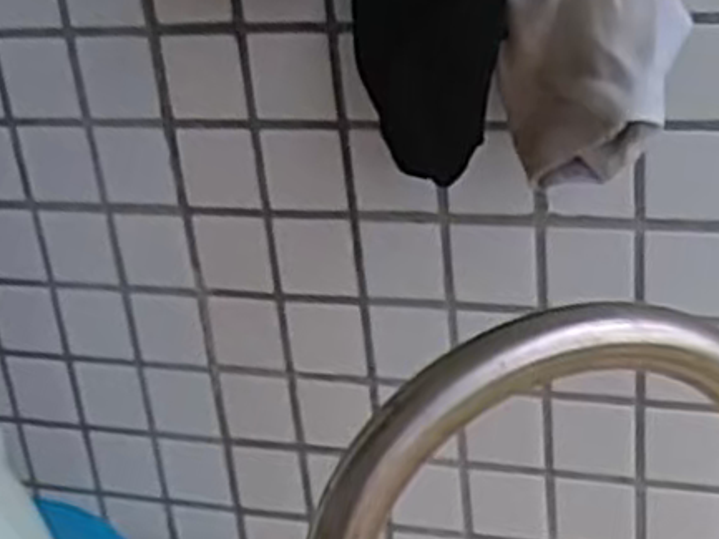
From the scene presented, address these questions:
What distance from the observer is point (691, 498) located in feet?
1.96

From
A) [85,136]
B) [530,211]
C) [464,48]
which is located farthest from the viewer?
[85,136]

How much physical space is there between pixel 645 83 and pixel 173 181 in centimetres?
28.2

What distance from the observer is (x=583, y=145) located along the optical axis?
480 millimetres

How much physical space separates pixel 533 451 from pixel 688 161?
18.8 cm

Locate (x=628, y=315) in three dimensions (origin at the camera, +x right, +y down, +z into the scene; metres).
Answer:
(0.090, 0.016, 0.373)

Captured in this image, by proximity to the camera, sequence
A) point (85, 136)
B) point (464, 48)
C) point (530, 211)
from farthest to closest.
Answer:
1. point (85, 136)
2. point (530, 211)
3. point (464, 48)

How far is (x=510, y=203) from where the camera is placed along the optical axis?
566 mm

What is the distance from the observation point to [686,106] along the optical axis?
1.694 feet

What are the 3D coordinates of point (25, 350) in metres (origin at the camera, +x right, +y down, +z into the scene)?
(-0.207, 0.051, 0.718)

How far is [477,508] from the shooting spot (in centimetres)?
65.2

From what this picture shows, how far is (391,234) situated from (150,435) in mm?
222

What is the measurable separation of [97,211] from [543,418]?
0.28 meters

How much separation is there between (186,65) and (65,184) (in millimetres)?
114

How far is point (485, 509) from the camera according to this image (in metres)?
0.65

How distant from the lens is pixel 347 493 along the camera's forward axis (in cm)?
37.0

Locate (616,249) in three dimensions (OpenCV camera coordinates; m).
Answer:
(0.128, -0.010, 0.556)

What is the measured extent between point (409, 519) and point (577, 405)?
0.434ft

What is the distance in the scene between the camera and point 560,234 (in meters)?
0.57

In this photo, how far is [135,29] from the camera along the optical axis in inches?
23.53

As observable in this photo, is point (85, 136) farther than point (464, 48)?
Yes
